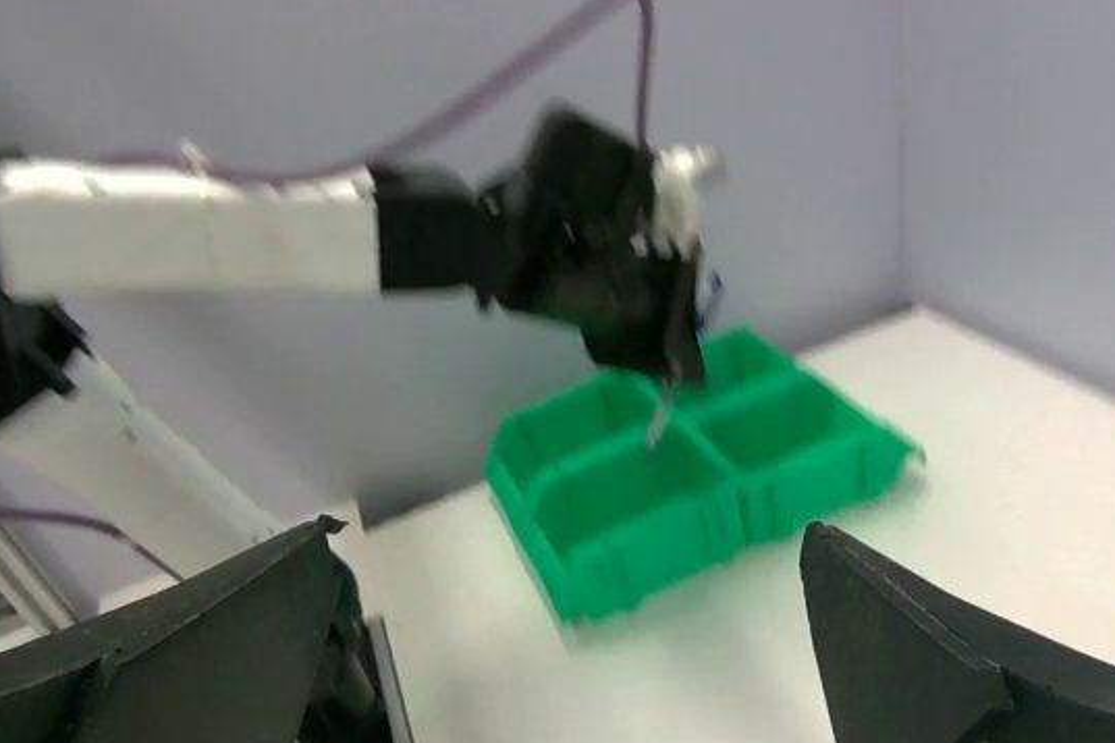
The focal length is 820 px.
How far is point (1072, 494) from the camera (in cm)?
66.9
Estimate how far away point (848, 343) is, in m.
0.943
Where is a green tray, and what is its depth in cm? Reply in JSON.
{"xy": [821, 459], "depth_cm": 66.2}
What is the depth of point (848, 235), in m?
0.955
